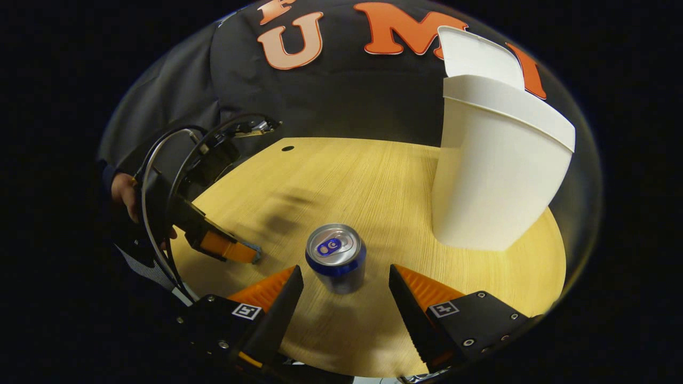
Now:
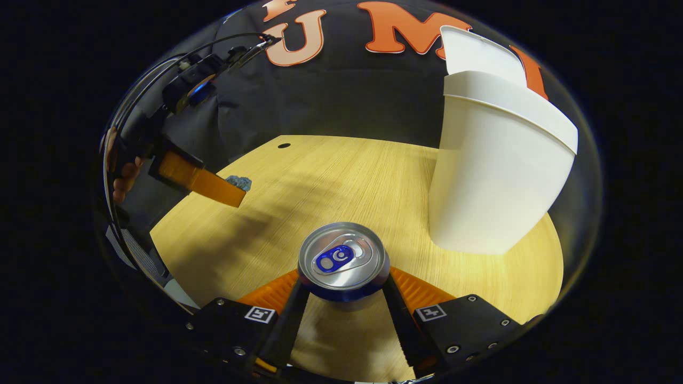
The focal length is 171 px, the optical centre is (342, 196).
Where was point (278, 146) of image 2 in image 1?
[282, 149]
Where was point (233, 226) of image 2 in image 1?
[244, 228]
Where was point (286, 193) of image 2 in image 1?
[292, 196]
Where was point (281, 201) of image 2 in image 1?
[288, 204]
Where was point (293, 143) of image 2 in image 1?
[296, 145]
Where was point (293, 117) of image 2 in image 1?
[293, 123]
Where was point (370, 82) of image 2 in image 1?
[363, 89]
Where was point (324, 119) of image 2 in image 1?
[323, 125]
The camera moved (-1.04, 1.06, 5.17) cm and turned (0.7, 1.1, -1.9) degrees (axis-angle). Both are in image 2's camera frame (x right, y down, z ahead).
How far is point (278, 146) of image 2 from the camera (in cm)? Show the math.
In image 1: (282, 149)
Lens distortion: too large to triangulate
Depth by eye ~ 58.3 cm
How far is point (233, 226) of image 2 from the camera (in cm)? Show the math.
In image 1: (244, 228)
Lens distortion: too large to triangulate
Depth by eye ~ 27.5 cm
